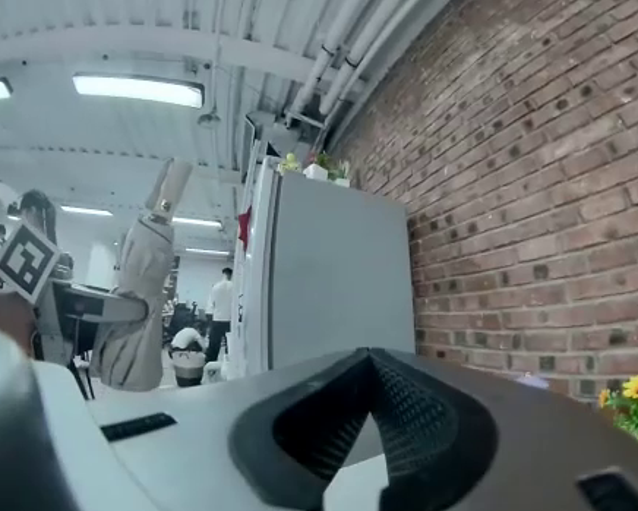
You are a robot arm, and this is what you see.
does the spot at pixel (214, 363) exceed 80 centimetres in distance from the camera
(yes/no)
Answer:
Yes
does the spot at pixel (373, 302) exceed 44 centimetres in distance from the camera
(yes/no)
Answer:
Yes
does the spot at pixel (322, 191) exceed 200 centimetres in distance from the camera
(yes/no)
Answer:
No
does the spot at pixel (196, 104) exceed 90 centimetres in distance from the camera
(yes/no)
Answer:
Yes
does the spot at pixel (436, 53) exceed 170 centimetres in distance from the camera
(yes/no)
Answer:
No
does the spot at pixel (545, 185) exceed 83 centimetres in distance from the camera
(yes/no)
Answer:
No
